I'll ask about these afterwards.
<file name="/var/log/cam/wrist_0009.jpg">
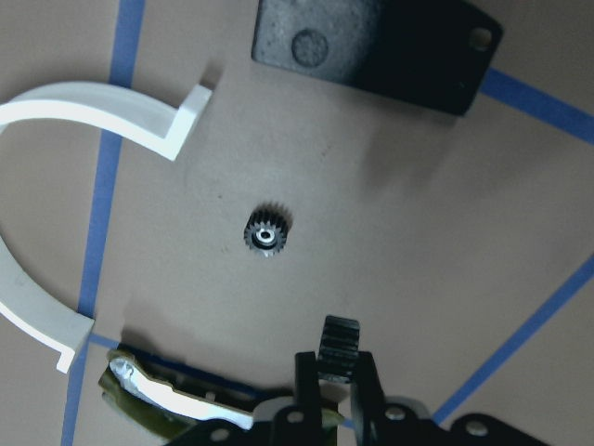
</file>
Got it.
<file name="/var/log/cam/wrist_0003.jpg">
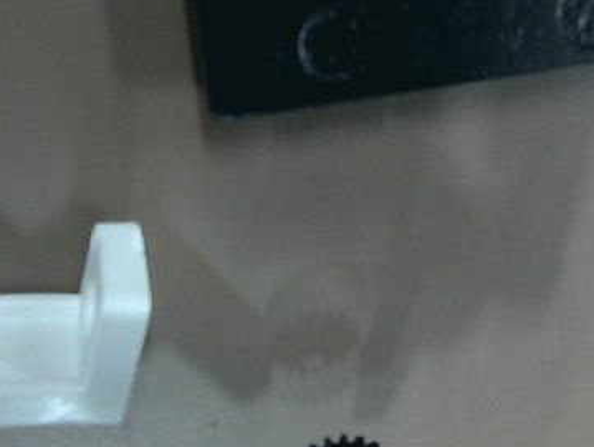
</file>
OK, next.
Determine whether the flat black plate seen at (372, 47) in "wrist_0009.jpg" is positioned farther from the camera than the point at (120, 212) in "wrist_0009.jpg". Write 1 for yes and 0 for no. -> 0
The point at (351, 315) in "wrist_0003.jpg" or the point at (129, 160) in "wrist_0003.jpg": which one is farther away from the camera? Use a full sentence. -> Between the point at (129, 160) in "wrist_0003.jpg" and the point at (351, 315) in "wrist_0003.jpg", the one that lies farther from the camera is the point at (351, 315) in "wrist_0003.jpg".
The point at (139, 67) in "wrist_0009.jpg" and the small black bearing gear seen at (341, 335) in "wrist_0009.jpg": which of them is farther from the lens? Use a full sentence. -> Ranking the point at (139, 67) in "wrist_0009.jpg" and the small black bearing gear seen at (341, 335) in "wrist_0009.jpg" by depth, the farther comes out as the point at (139, 67) in "wrist_0009.jpg".
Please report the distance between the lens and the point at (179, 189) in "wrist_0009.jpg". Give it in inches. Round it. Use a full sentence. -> Measured from the camera, the point at (179, 189) in "wrist_0009.jpg" is 8 inches away.
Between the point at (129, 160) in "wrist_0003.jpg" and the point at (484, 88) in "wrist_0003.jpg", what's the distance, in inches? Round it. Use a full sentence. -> The point at (484, 88) in "wrist_0003.jpg" lies at a distance from the point at (129, 160) in "wrist_0003.jpg" of about 3 inches.
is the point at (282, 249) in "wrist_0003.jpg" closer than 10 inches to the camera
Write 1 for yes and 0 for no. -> 1
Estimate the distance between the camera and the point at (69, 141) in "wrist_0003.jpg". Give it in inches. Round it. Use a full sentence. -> Looking through the camera, the point at (69, 141) in "wrist_0003.jpg" is about 5 inches away.
